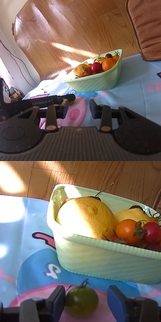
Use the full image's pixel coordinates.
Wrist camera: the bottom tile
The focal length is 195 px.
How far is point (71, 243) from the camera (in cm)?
17.5
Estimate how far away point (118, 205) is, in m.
0.326
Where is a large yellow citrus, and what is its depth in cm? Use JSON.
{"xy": [85, 221], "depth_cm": 19.6}
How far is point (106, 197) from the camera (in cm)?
32.4
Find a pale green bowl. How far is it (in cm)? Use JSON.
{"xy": [119, 264], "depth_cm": 19.1}
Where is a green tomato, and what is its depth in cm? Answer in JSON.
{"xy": [82, 301], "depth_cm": 15.1}
